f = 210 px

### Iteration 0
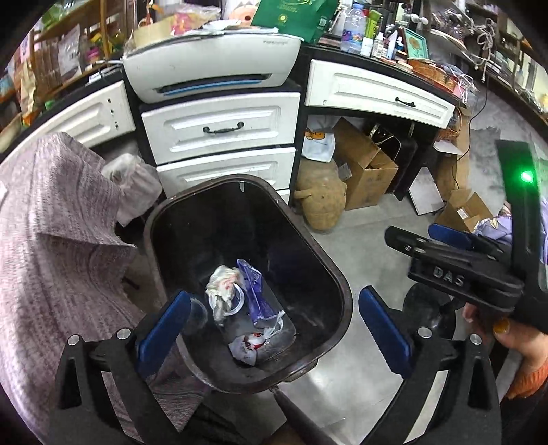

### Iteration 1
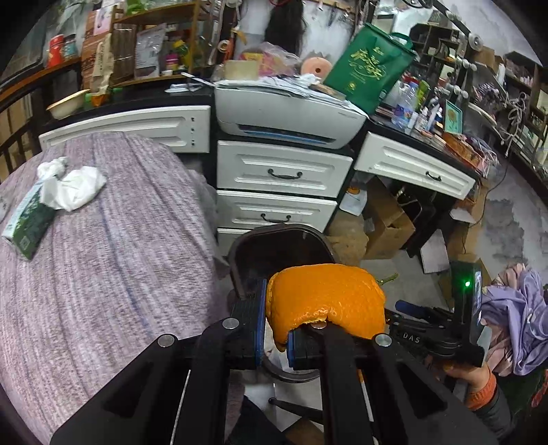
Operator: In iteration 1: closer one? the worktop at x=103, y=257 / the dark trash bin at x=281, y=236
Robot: The worktop sits closer.
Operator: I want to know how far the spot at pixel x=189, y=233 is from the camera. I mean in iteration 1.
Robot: Roughly 0.190 metres from the viewpoint.
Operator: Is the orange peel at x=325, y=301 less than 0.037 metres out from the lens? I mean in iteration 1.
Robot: no
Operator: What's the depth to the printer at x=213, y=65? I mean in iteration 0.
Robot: Maybe 0.341 metres.
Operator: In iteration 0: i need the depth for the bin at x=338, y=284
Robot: 0.239 metres or so.
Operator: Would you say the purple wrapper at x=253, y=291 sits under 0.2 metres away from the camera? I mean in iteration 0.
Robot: no
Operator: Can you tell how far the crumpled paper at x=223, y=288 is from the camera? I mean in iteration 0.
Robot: The camera is 0.471 metres from the crumpled paper at x=223, y=288.
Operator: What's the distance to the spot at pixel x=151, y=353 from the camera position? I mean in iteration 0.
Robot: I'd say 0.063 metres.
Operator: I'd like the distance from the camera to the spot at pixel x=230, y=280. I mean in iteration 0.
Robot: Close to 0.486 metres.
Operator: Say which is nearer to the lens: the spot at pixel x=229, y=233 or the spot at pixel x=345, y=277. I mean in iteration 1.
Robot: Looks like the spot at pixel x=345, y=277.
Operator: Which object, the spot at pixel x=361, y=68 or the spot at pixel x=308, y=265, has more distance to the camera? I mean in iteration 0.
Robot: The farther one is the spot at pixel x=361, y=68.
